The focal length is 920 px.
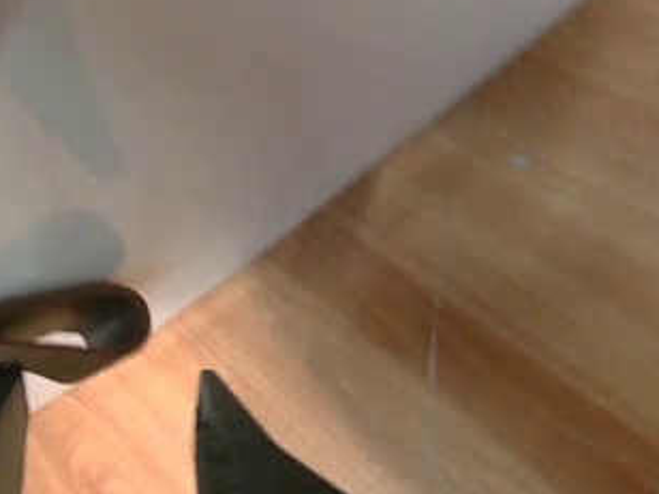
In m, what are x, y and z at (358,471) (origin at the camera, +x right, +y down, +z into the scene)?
(0.004, 0.036, 0.152)

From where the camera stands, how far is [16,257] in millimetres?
110

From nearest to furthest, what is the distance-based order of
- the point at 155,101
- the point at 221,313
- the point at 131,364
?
the point at 155,101 → the point at 221,313 → the point at 131,364

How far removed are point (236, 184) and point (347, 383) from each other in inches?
1.76

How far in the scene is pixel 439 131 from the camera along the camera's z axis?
0.430ft

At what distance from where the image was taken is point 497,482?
0.438ft

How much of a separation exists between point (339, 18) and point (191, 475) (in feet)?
0.39

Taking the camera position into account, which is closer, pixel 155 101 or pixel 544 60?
pixel 155 101

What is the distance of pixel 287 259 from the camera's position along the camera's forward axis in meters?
0.15

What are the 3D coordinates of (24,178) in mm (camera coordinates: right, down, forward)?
(-32, -7, 92)

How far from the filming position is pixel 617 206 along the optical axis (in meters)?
0.12

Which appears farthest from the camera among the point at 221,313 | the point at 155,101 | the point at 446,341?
the point at 221,313

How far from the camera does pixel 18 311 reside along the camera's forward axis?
127 millimetres

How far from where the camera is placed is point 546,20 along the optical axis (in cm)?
11.5

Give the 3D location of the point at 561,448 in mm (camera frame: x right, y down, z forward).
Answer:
(29, 26, 126)

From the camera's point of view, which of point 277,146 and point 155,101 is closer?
point 155,101

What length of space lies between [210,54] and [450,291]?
0.194 ft

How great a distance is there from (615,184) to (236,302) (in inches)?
2.87

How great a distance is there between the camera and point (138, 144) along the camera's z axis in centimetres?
9.8

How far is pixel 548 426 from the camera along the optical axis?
0.13 meters

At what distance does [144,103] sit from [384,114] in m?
0.04

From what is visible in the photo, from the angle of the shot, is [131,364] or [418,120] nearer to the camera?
[418,120]

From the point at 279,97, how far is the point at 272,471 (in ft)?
0.13
